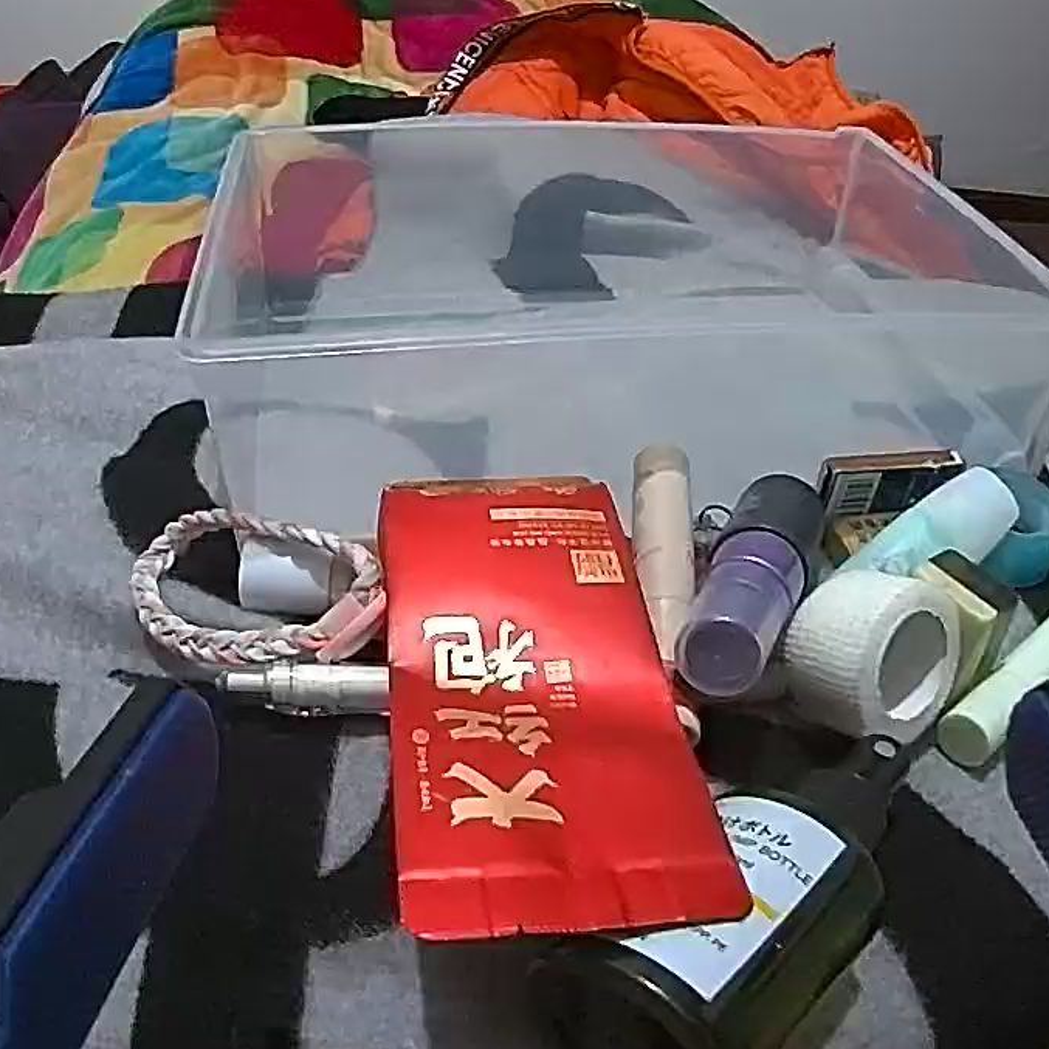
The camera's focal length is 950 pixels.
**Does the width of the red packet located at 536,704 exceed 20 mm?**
yes

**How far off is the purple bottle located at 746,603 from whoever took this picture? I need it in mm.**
198 mm

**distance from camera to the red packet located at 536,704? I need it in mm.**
173 mm

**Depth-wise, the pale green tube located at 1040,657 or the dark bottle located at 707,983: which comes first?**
the dark bottle

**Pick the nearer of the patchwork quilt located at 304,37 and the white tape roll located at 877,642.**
the white tape roll

